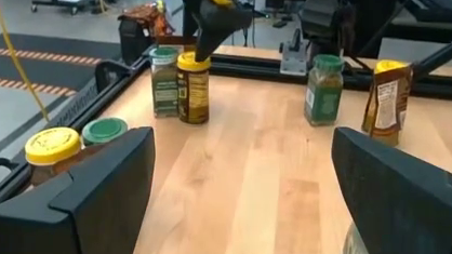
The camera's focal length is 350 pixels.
### If the separate green-lidded jar located at <324, 79> is ranked as more distant from the camera than the yellow lid located at <53, 144>, is that ranking wrong or correct?
correct

### The separate green-lidded jar located at <324, 79> would fall on which page of a book spread, right or left, if the image is printed mirrored?
left

### From the camera's view, which way would the yellow lid located at <53, 144> have to be slid to move it away from the gripper, right or left?
left

### Looking through the back of a transparency of this image, is the yellow-lidded jar located at <193, 70> on the left or right of the separate green-lidded jar located at <324, 79>?
right

### Of the statements the yellow-lidded jar located at <193, 70> is nearer or the yellow lid located at <53, 144> is nearer, regarding closeness to the lens, which one is an error?
the yellow-lidded jar is nearer

### If the yellow lid located at <53, 144> drifted to the right in the image, would it gain clearance from the yellow-lidded jar located at <193, 70>?
no

